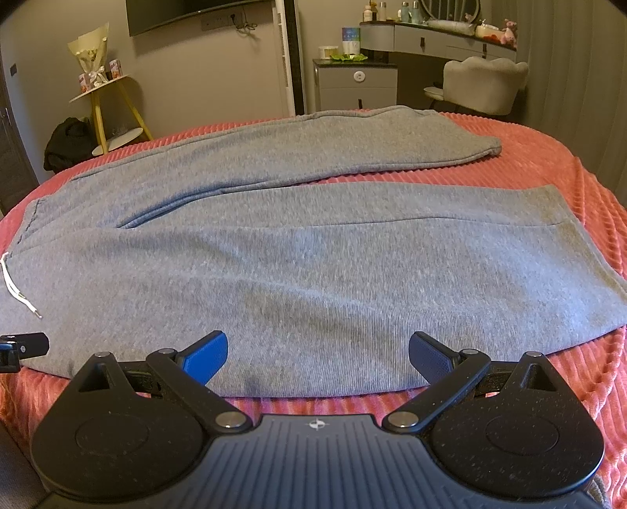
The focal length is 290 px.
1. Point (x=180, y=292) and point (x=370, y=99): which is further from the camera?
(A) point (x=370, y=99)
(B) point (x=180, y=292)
(A) point (x=370, y=99)
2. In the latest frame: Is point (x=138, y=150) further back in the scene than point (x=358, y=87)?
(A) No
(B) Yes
(A) No
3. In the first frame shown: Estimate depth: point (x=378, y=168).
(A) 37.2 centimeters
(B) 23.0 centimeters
(A) 37.2 centimeters
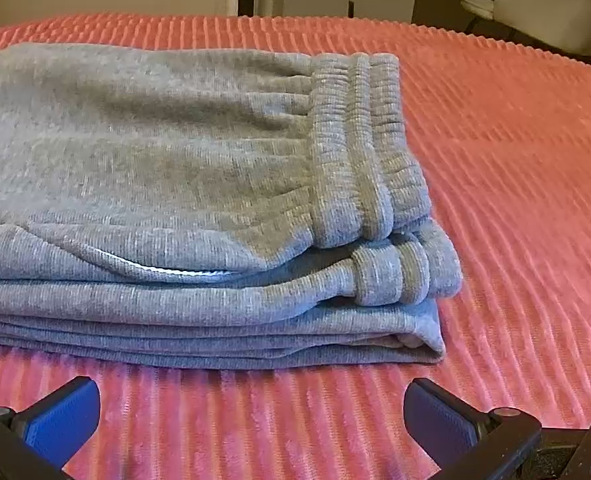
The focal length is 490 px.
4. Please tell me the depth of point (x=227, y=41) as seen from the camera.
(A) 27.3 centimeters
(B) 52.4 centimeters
(B) 52.4 centimeters
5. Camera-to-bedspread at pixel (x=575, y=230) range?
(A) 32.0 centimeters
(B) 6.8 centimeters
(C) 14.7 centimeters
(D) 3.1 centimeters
(A) 32.0 centimeters
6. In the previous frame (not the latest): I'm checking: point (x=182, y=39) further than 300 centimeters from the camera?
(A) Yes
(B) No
(B) No
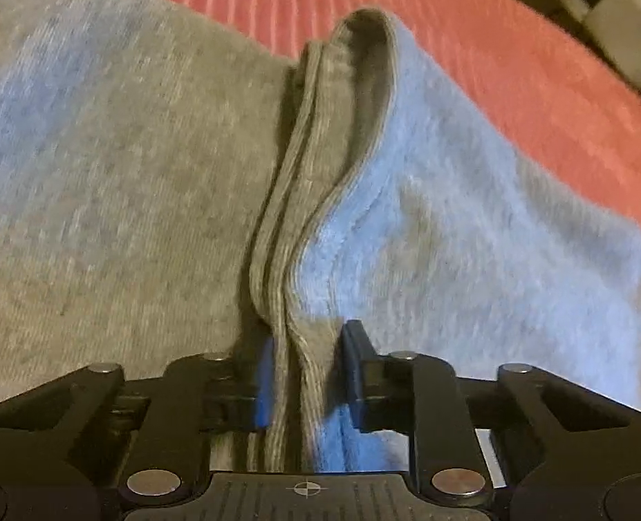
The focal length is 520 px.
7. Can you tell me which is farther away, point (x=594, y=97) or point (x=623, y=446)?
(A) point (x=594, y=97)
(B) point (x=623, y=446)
(A) point (x=594, y=97)
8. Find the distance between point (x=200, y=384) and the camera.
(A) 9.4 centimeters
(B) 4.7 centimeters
(A) 9.4 centimeters
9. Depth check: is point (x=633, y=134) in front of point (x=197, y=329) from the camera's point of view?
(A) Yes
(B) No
(B) No
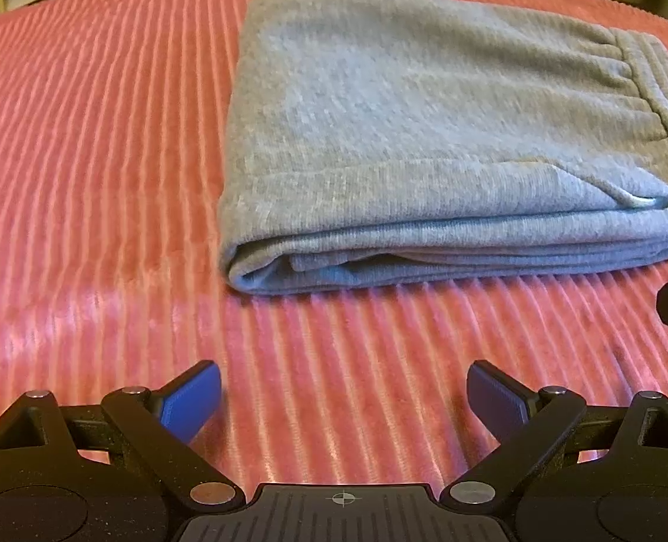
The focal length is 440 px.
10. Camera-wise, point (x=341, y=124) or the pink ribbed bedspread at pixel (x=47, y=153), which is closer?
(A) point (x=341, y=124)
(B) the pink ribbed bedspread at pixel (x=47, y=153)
(A) point (x=341, y=124)
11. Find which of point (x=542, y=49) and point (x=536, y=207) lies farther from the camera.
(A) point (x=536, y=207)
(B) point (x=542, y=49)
(B) point (x=542, y=49)
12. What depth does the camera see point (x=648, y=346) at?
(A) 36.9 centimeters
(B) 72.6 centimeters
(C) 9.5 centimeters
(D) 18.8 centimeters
(D) 18.8 centimeters
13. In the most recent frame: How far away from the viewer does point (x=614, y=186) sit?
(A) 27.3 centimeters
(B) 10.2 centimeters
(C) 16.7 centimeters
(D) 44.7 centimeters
(C) 16.7 centimeters
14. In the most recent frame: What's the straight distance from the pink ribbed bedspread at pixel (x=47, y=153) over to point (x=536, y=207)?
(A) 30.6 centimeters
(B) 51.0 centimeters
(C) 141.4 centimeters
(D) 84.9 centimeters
(A) 30.6 centimeters
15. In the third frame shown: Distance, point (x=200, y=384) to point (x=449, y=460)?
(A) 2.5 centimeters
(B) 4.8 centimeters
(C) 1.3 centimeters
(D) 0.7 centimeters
(B) 4.8 centimeters
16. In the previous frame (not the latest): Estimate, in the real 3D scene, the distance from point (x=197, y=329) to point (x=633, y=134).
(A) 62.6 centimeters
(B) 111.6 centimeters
(A) 62.6 centimeters
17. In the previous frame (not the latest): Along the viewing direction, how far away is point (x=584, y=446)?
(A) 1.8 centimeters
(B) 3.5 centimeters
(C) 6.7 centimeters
(C) 6.7 centimeters
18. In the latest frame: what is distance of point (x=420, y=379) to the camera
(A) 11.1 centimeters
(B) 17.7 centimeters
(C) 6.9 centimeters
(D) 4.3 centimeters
(B) 17.7 centimeters
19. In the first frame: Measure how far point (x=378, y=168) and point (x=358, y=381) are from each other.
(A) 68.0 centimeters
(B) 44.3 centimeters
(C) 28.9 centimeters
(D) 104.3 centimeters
(C) 28.9 centimeters
